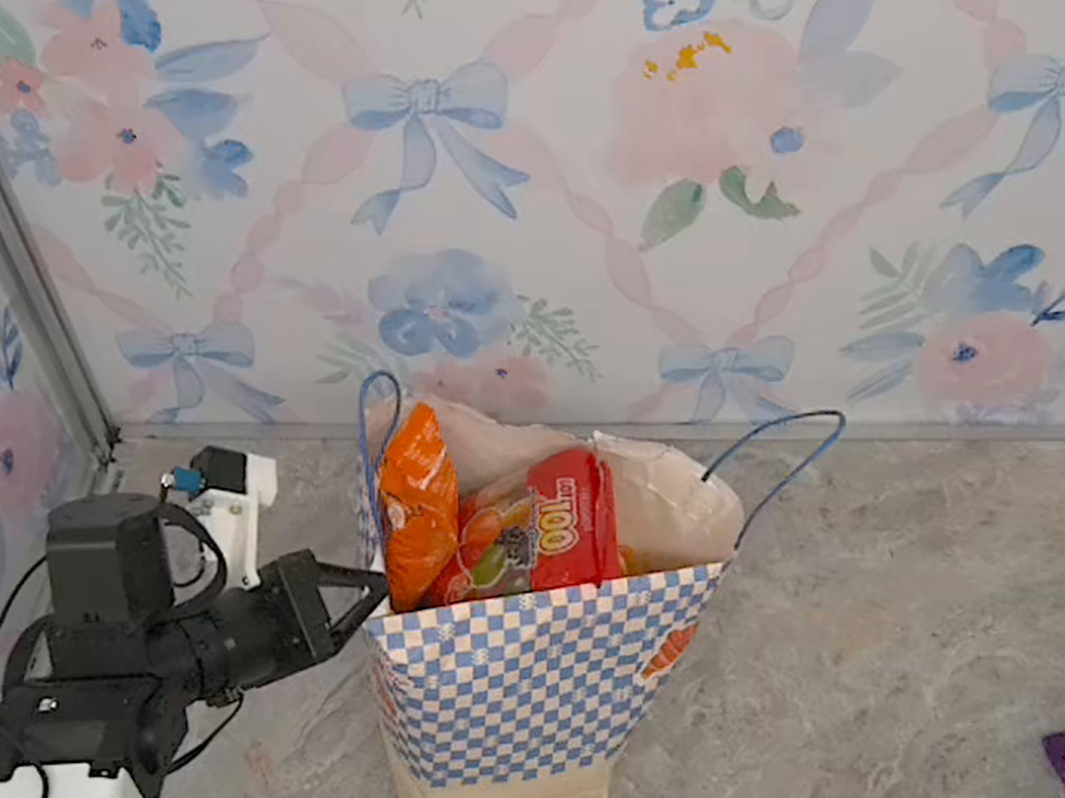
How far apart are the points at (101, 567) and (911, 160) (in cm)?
80.2
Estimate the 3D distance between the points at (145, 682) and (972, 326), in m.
0.915
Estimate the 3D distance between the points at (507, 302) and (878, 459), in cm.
42.9
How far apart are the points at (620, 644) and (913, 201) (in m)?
0.541
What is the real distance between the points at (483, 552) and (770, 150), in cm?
46.8
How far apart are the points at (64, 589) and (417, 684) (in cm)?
25.4
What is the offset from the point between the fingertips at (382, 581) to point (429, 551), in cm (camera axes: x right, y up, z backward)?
2.5, 2.0, -5.0
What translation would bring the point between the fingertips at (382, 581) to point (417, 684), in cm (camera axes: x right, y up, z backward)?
2.3, -7.0, -0.2
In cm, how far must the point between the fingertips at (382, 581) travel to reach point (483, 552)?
11.6
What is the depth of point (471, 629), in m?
0.765
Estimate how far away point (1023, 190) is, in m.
1.047
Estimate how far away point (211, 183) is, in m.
1.035
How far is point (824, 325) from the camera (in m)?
1.168
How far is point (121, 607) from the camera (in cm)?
57.6
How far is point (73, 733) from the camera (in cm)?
53.3
